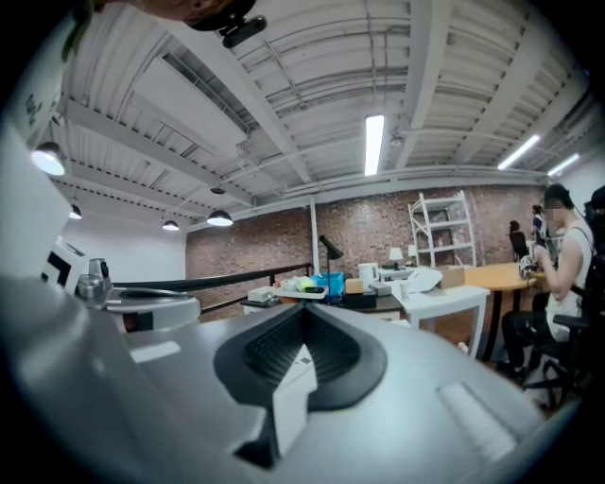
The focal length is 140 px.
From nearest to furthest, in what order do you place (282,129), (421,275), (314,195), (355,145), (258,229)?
(421,275)
(282,129)
(355,145)
(314,195)
(258,229)

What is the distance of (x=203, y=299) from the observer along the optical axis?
423.3 cm

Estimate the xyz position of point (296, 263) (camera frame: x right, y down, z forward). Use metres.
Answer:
(-0.198, 0.637, 3.288)

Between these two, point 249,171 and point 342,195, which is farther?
point 342,195

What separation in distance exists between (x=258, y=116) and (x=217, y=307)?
1978mm

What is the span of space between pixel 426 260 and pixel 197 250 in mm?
7014

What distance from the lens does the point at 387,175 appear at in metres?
2.450

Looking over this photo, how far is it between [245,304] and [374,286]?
1039mm

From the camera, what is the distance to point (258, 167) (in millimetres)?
2109

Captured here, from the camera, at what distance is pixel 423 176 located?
7.885 ft

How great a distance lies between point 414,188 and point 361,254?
1843 mm

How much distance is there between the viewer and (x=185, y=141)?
63.96 inches

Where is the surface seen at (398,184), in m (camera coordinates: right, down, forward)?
(2.017, -1.106, 2.651)

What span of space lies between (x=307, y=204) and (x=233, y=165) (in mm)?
1833

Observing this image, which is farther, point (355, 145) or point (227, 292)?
point (227, 292)

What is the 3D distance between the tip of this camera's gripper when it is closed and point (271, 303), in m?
1.071

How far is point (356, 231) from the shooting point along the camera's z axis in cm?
289.5

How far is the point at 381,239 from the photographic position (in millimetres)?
2686

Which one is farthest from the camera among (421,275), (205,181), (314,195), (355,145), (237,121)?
(314,195)

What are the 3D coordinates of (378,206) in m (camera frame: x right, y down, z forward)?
(1.563, -0.627, 2.789)

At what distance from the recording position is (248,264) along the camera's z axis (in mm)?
3774

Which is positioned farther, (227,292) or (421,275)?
(227,292)

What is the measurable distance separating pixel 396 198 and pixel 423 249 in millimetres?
1160

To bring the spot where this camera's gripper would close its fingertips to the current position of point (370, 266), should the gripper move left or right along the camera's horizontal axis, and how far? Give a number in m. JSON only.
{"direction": "right", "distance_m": 0.649}

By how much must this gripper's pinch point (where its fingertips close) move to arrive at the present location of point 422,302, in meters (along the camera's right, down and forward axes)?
(0.696, 0.335, 0.545)

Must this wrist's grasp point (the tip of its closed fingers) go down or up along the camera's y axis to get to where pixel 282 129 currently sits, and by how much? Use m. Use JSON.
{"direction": "up", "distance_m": 1.522}

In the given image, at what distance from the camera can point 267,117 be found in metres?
1.360
